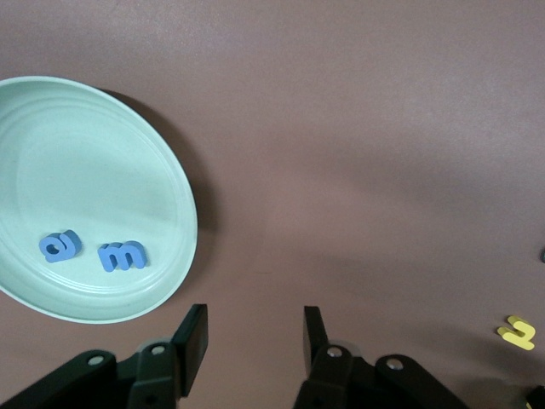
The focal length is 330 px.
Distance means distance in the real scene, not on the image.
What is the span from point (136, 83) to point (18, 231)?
0.547 ft

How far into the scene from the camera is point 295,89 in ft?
0.784

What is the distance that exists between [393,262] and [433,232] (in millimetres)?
41

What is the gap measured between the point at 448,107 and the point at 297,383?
0.291 metres

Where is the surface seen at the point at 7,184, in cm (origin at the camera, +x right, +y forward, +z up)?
(-21.8, 26.6, 1.9)

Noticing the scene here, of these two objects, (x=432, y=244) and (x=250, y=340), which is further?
(x=250, y=340)

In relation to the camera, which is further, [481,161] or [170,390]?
[481,161]

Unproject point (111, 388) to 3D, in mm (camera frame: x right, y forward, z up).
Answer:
(-53, 106, -59)

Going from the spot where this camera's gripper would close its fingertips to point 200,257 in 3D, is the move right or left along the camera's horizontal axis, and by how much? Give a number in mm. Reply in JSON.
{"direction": "left", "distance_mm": 55}

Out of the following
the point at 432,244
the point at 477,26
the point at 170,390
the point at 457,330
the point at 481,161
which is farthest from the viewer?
the point at 457,330

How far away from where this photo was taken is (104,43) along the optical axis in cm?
23.2

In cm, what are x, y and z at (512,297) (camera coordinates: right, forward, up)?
(21.3, 29.5, -8.1)

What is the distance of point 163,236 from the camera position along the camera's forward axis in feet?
0.905

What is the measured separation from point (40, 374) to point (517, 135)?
495mm

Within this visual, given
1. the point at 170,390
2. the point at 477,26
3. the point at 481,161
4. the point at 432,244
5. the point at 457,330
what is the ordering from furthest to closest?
the point at 457,330 > the point at 432,244 > the point at 481,161 > the point at 477,26 > the point at 170,390

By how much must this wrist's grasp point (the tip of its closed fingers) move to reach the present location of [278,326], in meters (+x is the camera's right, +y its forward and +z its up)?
(0.013, 0.148, -0.050)

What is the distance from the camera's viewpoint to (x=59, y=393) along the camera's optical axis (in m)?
0.096

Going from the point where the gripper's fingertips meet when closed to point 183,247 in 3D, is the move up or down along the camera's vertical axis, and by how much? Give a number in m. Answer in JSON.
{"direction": "up", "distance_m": 0.030}

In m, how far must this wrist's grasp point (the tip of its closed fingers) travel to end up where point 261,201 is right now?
0.125

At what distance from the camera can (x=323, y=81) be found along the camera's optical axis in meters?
0.236

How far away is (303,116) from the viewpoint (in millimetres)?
245

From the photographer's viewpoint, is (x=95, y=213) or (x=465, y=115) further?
(x=95, y=213)

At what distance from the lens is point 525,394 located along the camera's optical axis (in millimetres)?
334

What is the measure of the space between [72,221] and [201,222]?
0.356ft

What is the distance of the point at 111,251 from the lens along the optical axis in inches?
10.82

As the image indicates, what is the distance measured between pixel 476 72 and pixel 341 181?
0.396 feet

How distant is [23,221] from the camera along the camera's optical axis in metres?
0.277
